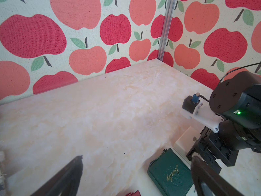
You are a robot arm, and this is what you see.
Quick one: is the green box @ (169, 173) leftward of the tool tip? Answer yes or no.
no

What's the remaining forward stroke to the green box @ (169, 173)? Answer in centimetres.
9.5 centimetres

